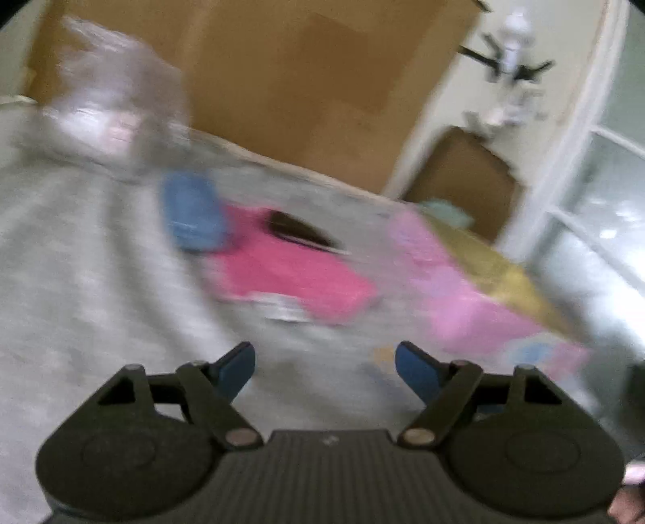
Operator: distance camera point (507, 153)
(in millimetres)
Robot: I'd say 566 millimetres.
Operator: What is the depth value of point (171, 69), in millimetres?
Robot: 292 millimetres.
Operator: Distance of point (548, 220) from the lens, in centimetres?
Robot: 61.5 centimetres or so.
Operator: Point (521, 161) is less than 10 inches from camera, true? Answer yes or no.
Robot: No.
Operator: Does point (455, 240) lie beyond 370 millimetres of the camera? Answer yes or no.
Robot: Yes.
